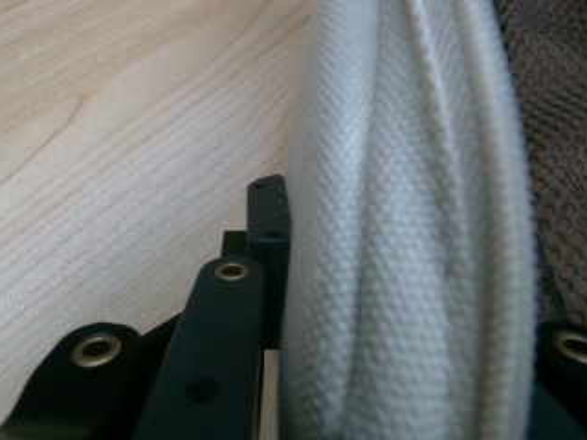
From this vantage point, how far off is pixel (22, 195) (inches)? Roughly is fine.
5
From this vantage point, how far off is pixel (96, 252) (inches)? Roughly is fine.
5
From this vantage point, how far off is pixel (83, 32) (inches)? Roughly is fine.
6
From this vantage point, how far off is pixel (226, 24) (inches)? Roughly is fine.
7
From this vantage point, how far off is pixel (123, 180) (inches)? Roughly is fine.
5
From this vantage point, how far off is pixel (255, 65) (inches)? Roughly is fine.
7
